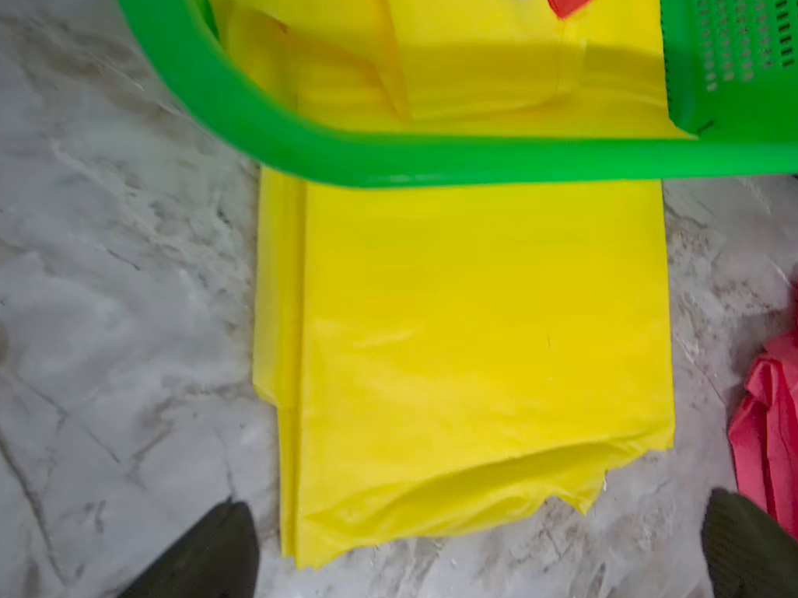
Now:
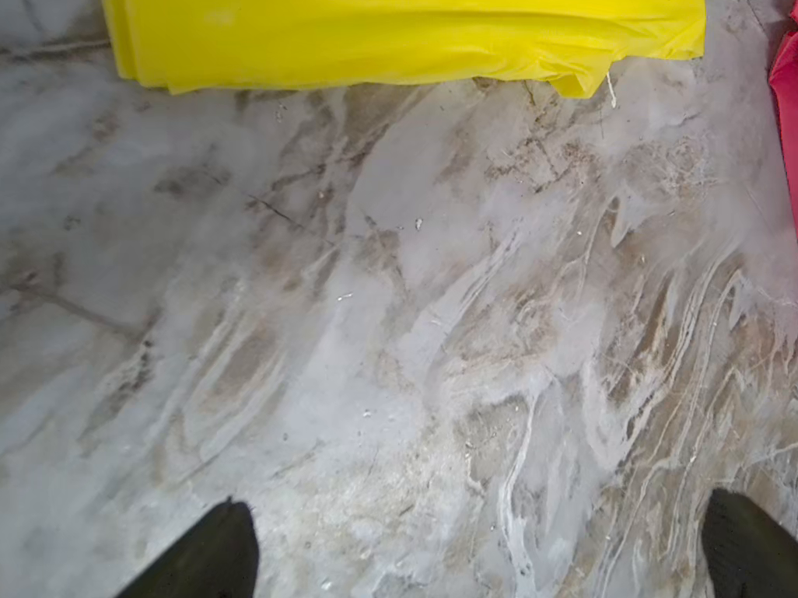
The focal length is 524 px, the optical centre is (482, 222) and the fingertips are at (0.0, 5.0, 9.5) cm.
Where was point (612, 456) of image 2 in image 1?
out of view
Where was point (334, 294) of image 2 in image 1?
out of view
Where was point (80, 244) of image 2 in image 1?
out of view
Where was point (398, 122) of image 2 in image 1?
[450, 541]
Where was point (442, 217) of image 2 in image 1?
out of view
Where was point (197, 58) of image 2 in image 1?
[333, 544]
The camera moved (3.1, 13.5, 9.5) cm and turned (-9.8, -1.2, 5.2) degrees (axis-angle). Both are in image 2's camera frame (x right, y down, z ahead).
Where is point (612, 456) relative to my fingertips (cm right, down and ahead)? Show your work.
Same point in image 1: out of view, so can't triangulate
Depth ≈ 23.8 cm
Right of the camera ≈ 5.9 cm
Down from the camera ≈ 9.9 cm
Offset = (right, down, depth) − fingertips = (5.9, 9.9, 23.8) − (0.0, 5.0, 9.5) = (5.9, 4.9, 14.3) cm
Is that point where the fingertips would close? no
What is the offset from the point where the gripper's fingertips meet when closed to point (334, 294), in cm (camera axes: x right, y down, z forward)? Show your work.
Same point in image 1: out of view, so can't triangulate
Depth ≈ 17.6 cm
Right of the camera = (x − centre x) × depth ÷ focal length = (334 − 482) × 17.6 ÷ 524 = -5.0 cm
Down from the camera = (y − centre y) × depth ÷ focal length = (294 − 222) × 17.6 ÷ 524 = 2.4 cm
Offset = (right, down, depth) − fingertips = (-5.0, 2.4, 17.6) − (0.0, 5.0, 9.5) = (-5.0, -2.6, 8.1) cm
Is that point where the fingertips would close? no
